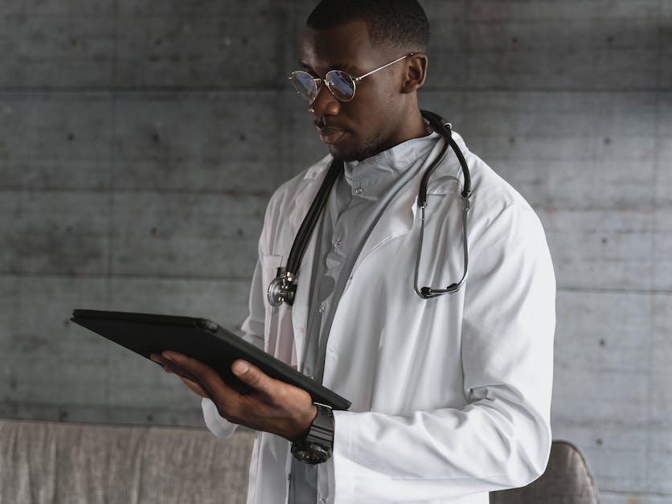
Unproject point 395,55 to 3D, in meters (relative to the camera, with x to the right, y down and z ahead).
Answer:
(0.12, -0.38, 1.40)

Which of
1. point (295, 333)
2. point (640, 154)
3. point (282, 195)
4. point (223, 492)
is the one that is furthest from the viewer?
point (640, 154)

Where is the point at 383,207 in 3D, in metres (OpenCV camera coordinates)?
(0.09, -0.09, 1.42)

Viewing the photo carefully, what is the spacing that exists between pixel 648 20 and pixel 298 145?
1600 mm

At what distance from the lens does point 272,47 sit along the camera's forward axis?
3279 millimetres

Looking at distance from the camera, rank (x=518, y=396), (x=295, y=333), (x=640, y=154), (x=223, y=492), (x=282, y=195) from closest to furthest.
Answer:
(x=518, y=396) < (x=295, y=333) < (x=282, y=195) < (x=223, y=492) < (x=640, y=154)

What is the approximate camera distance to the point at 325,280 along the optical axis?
54.9 inches

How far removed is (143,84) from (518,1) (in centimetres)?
174

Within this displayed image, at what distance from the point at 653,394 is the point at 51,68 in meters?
3.11

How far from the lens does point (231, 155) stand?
332 cm

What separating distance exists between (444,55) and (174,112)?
4.14ft

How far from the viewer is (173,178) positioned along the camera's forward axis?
3354 mm

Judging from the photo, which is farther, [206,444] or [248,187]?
[248,187]

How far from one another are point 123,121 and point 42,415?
1446 mm

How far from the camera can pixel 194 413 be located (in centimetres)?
334

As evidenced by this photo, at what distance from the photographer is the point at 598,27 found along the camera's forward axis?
3067mm

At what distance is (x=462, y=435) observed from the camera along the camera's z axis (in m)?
1.10

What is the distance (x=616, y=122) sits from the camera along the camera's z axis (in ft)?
10.1

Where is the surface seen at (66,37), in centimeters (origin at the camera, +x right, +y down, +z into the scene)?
(-127, -101, 344)

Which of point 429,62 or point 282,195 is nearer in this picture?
point 282,195

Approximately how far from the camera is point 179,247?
335 cm

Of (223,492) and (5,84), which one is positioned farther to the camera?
(5,84)

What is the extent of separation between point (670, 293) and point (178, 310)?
2.18 metres
